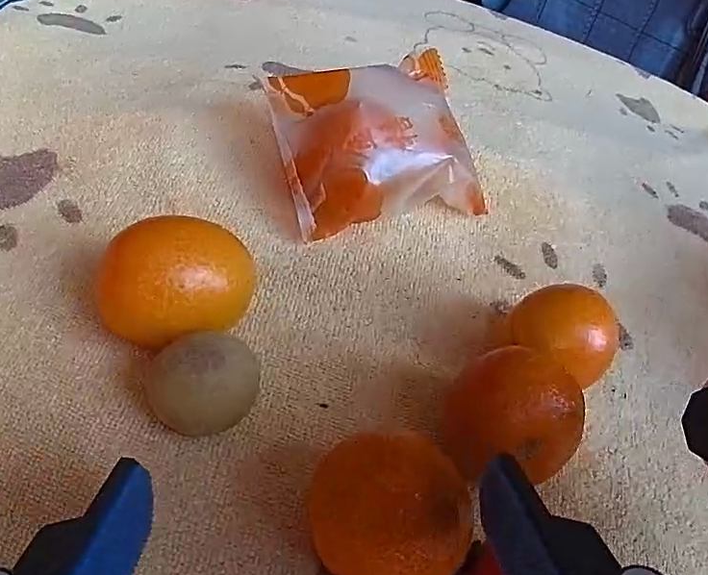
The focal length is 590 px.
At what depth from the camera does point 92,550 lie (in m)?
0.078

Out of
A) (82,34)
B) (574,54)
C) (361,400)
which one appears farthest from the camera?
(574,54)

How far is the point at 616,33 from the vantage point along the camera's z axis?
46.64 inches

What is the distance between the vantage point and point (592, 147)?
0.338 metres

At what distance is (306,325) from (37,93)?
0.172 m

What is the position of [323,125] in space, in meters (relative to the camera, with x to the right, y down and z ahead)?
(-0.011, -0.059, 0.212)

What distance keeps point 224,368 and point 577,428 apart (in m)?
0.096

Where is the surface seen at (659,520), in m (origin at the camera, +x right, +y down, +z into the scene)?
(0.105, 0.077, 0.171)

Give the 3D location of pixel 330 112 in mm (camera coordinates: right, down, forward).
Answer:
(-8, -65, 212)

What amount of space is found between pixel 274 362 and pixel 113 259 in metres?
0.057

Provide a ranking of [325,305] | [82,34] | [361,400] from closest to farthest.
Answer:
[361,400], [325,305], [82,34]

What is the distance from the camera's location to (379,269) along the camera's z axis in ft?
0.712

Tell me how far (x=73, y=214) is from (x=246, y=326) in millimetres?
79

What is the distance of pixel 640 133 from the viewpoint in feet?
1.284

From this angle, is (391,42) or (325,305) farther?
(391,42)

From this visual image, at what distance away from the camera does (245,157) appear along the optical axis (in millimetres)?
238

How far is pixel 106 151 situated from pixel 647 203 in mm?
285

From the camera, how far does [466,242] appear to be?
9.56 inches

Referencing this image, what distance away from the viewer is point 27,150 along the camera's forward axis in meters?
0.213

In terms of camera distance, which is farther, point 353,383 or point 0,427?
point 353,383

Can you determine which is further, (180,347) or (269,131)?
(269,131)

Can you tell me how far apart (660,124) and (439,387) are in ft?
1.213

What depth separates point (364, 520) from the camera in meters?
0.117
